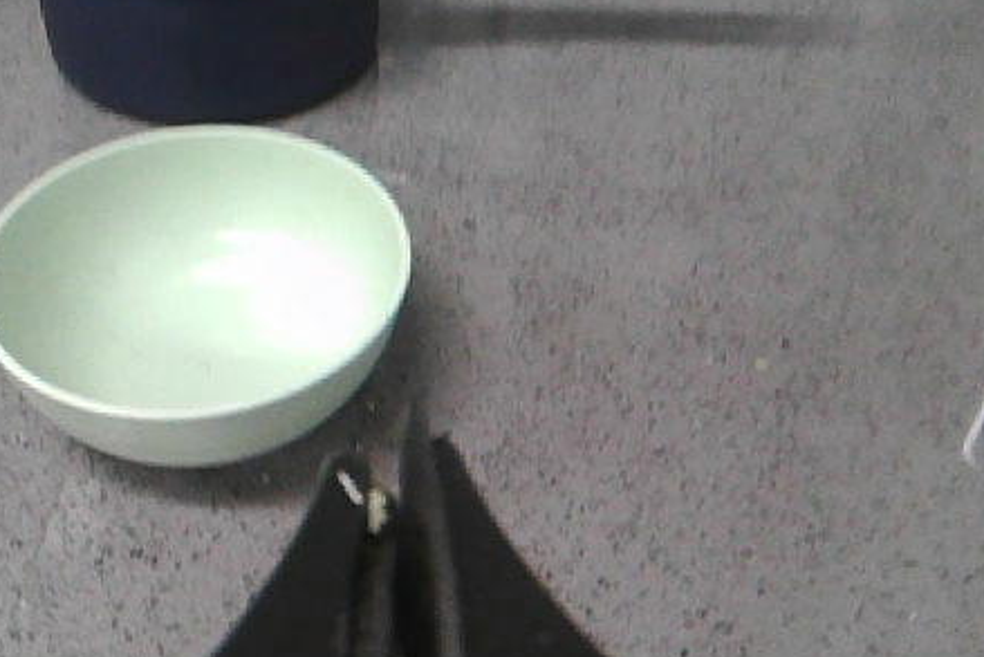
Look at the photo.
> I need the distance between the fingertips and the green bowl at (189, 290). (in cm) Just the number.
29.4
